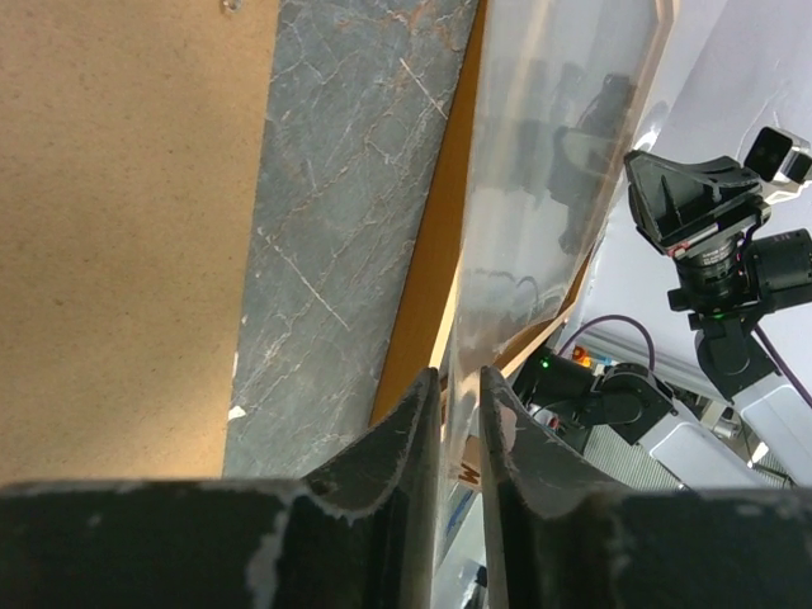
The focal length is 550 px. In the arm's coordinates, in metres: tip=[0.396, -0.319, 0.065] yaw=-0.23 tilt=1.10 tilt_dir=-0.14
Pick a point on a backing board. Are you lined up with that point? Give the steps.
Backing board: pixel (84, 190)
Spot straight below the gripper: (297, 310)
Offset right in the picture ≈ -0.040 m
Offset up in the picture ≈ 0.069 m
Picture right, in the arm's axes = (cos(yaw), sin(yaw)) = (cos(-0.23), sin(-0.23)) = (0.974, -0.228)
Picture up, in the arm's axes = (-sin(yaw), cos(yaw)) = (0.228, 0.974)
Move = offset right × picture right + offset up × picture up = -0.040 × (0.974, -0.228) + 0.069 × (0.228, 0.974) = (-0.023, 0.076) m
Target = tip + move = (0.396, -0.319) + (-0.023, 0.076) = (0.373, -0.243) m
Length of the move = √((-0.023)² + 0.076²) = 0.079 m
Lined up (within 0.02 m)? 0.079 ≥ 0.02, so no
